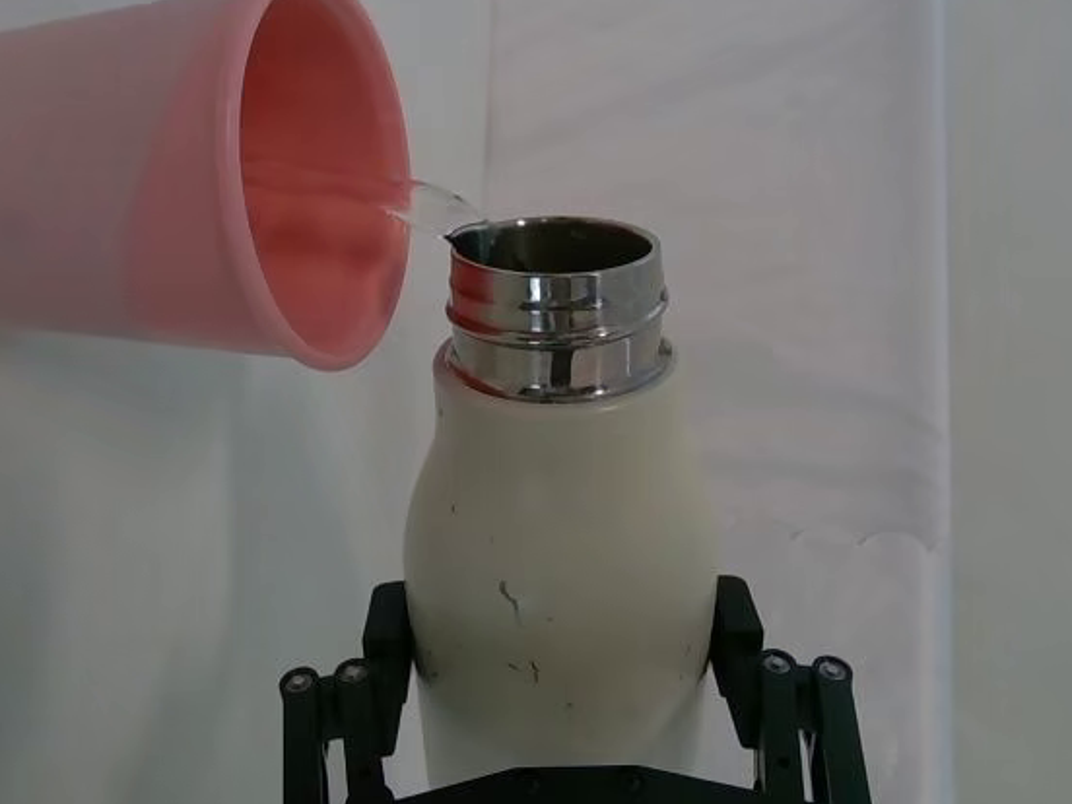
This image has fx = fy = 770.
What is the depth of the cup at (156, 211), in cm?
11.6
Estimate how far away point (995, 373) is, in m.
0.547
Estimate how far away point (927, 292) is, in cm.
46.0
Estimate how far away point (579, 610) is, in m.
0.137
